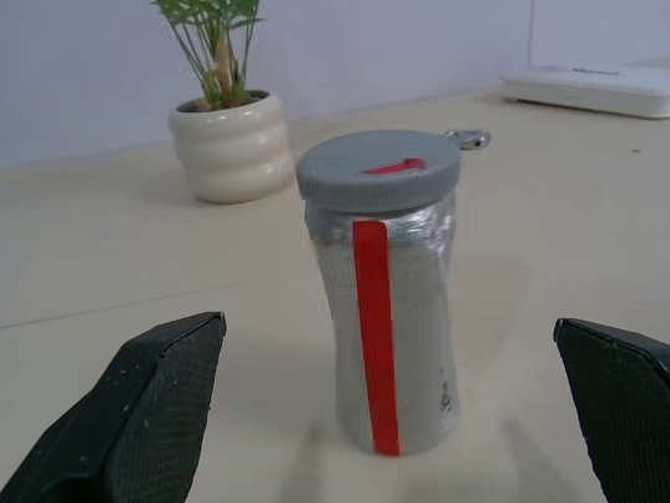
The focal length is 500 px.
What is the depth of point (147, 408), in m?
0.07
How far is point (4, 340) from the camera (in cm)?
26.9
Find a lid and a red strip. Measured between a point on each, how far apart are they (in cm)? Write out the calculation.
Lid: pixel (371, 171), depth ≈ 12.6 cm
Red strip: pixel (371, 237), depth ≈ 12.7 cm
Gap across the image ≈ 1.7 cm
Depth gap = 12.7 - 12.6 = 0.1 cm
Total distance = √(gap across the image² + depth gap²) = √(1.7² + 0.1²) = 1.7 cm
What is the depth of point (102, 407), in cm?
6.4
